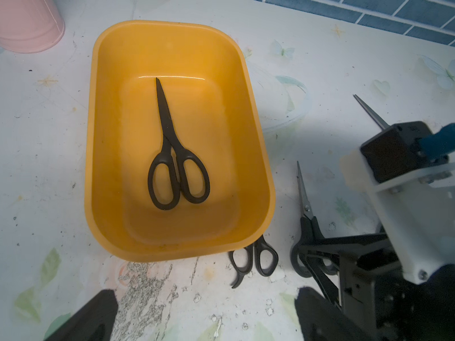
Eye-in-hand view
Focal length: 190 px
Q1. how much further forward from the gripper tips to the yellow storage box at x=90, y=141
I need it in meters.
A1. about 0.098 meters

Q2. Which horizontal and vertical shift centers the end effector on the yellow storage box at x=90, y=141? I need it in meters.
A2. left: 0.101 meters; up: 0.041 meters

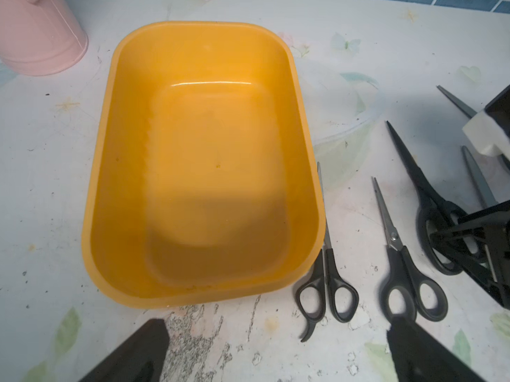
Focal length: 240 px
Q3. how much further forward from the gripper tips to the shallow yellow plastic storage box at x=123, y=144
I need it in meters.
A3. about 0.125 meters

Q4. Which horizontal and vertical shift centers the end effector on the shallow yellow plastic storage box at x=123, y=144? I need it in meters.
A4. left: 0.129 meters; up: 0.026 meters

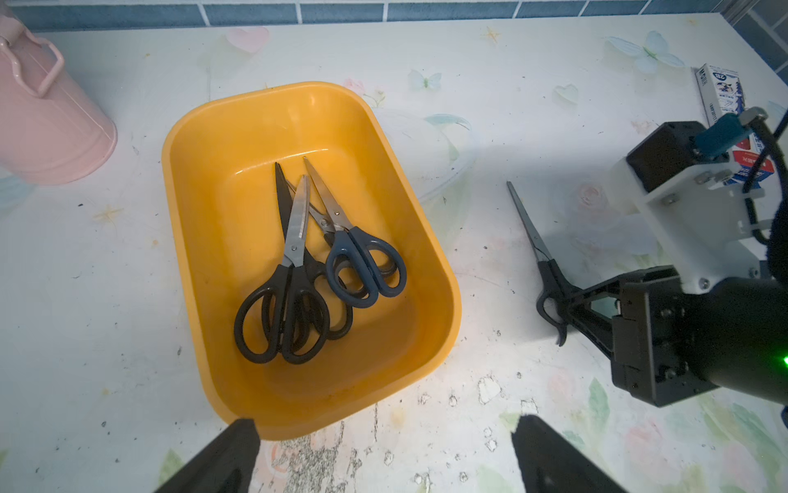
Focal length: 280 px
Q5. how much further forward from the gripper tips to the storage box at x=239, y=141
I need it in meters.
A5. about 0.207 meters

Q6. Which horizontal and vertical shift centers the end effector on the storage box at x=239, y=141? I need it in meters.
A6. left: 0.134 meters; up: 0.064 meters

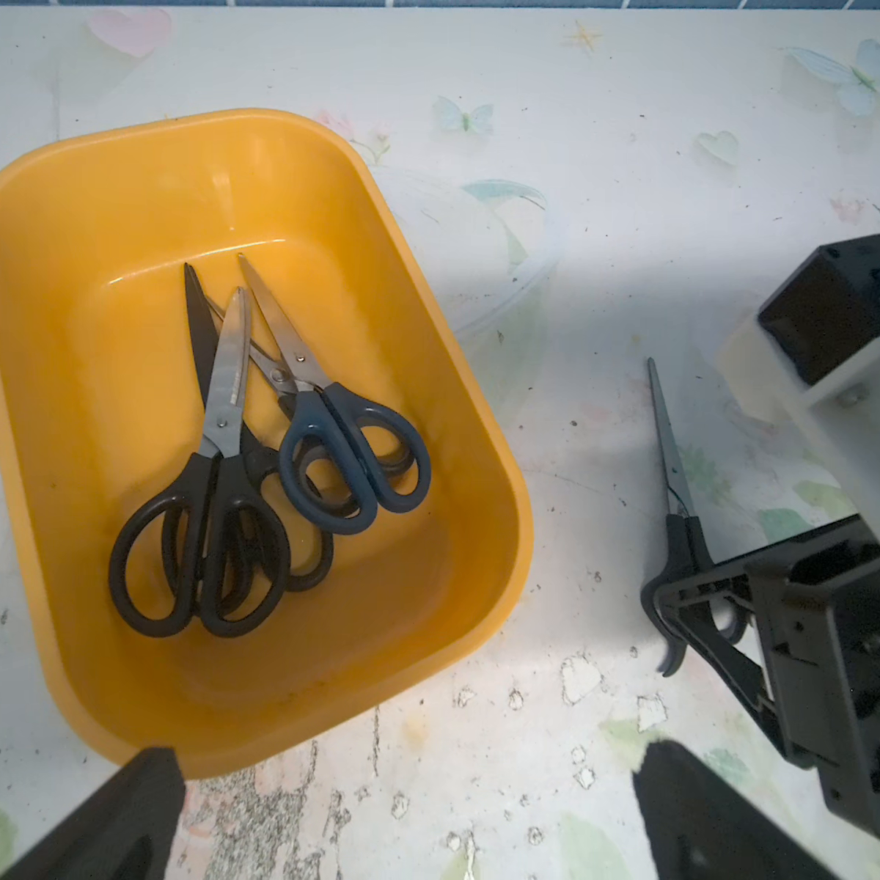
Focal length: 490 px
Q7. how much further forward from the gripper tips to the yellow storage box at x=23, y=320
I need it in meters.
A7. about 0.140 meters

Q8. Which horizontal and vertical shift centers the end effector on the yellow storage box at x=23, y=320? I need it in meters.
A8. left: 0.157 meters; up: 0.046 meters

